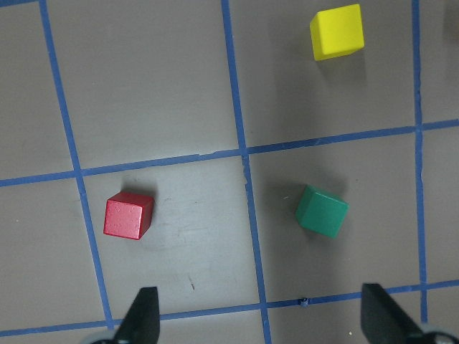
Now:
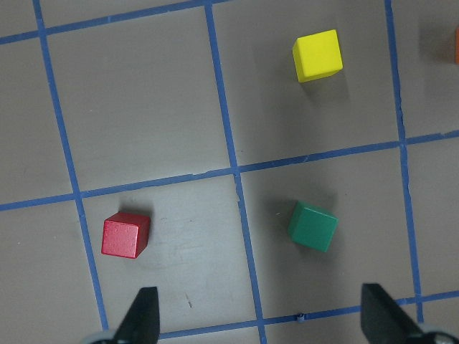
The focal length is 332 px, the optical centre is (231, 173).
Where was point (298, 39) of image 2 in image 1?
[318, 13]
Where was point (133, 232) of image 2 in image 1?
[137, 213]
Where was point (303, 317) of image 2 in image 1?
[306, 302]
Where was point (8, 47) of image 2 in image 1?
[4, 12]
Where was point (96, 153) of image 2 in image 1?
[98, 129]
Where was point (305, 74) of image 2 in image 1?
[324, 52]
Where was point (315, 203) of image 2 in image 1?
[324, 188]
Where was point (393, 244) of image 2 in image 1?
[401, 232]
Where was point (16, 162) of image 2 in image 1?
[14, 136]
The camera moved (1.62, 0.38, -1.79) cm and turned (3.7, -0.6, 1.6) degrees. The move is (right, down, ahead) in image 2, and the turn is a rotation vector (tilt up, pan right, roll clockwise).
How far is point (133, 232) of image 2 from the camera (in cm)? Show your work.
In image 1: (137, 213)
Lens distortion: small
Corrected for the turn = (137, 213) rotated by (-3.7, 0.6, -1.6) degrees = (141, 237)
Shift in x = 141 - 133 = 8 px, too small to triangulate
Depth by eye ≈ 44.9 cm
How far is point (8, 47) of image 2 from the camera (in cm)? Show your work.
In image 1: (4, 12)
Lens distortion: small
Corrected for the turn = (4, 12) rotated by (-3.7, 0.6, -1.6) degrees = (11, 45)
Shift in x = 11 - 8 = 3 px, too small to triangulate
Depth by eye ≈ 47.4 cm
